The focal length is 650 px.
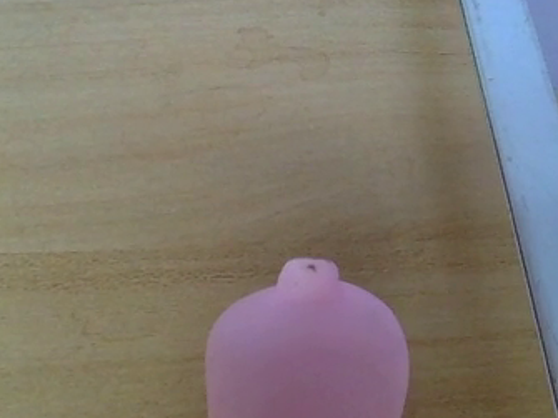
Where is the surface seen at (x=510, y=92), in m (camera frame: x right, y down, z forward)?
(0.042, -0.021, 0.115)

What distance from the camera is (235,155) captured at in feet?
0.448

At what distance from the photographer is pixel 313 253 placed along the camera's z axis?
0.414 ft

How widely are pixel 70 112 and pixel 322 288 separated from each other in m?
0.081

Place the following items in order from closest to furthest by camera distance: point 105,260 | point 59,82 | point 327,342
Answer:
1. point 327,342
2. point 105,260
3. point 59,82

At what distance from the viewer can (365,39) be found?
0.153m

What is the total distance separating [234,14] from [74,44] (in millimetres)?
38

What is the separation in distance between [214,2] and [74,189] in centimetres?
5.9

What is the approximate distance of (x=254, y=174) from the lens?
135mm

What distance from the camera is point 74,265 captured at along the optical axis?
0.407 ft

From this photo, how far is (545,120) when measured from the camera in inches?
4.41

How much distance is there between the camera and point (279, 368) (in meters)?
0.079

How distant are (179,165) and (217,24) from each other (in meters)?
0.040

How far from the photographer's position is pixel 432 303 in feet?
0.400

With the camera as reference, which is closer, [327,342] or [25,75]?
[327,342]

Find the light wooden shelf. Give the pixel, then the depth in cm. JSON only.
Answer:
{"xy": [54, 137], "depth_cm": 13.8}

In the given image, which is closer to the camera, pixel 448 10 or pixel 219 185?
pixel 219 185

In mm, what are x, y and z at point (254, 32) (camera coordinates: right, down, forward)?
(-6, -42, 153)

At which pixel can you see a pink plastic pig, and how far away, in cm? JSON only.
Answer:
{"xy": [303, 387], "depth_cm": 7.8}
